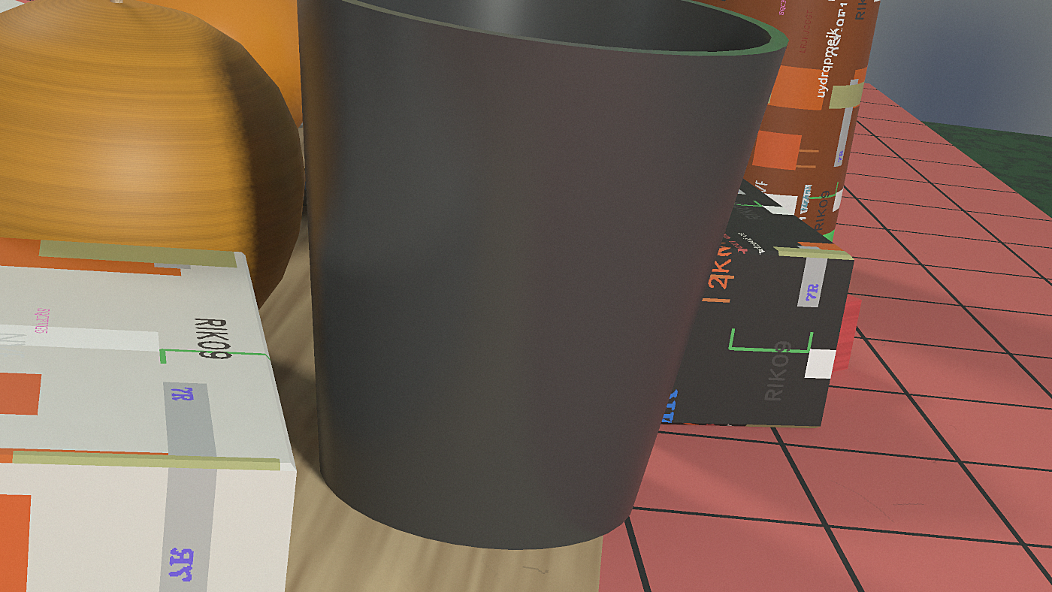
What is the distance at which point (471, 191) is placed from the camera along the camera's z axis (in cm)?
26.2

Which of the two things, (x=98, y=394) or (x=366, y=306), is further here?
(x=366, y=306)

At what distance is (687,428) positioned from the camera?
1.172ft

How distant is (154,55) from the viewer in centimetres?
31.2

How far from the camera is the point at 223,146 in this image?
31.3cm

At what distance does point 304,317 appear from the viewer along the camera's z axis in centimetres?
39.1

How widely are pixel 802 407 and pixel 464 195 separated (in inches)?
5.06

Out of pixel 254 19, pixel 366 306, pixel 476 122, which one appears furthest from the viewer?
pixel 254 19

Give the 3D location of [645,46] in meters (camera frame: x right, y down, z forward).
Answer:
(0.023, -0.048, 0.325)

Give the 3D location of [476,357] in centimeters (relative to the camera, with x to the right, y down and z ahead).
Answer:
(-0.8, 1.0, 27.4)

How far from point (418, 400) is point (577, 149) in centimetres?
5.2

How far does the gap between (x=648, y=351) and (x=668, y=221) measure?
25 mm

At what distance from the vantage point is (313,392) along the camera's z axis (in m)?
0.348

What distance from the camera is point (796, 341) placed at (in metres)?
0.358

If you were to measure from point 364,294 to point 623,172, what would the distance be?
49 millimetres

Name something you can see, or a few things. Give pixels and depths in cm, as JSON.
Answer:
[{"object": "cup", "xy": [514, 246], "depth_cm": 26.5}]

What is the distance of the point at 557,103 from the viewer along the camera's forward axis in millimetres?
255

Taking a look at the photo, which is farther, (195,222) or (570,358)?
(195,222)
